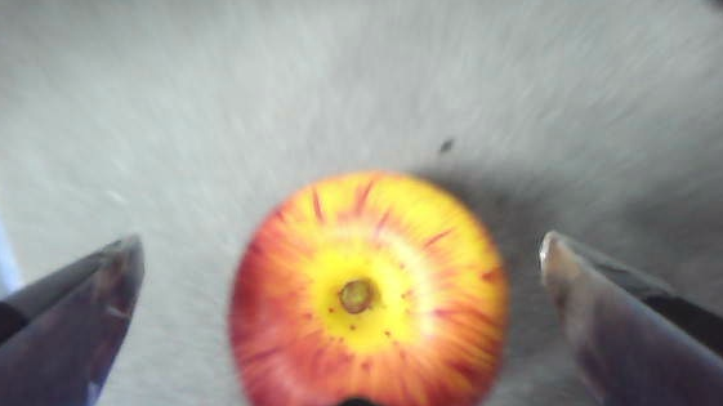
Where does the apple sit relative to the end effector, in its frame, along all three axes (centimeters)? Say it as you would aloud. Right: zero centimetres / down: zero centimetres / back: one centimetre.
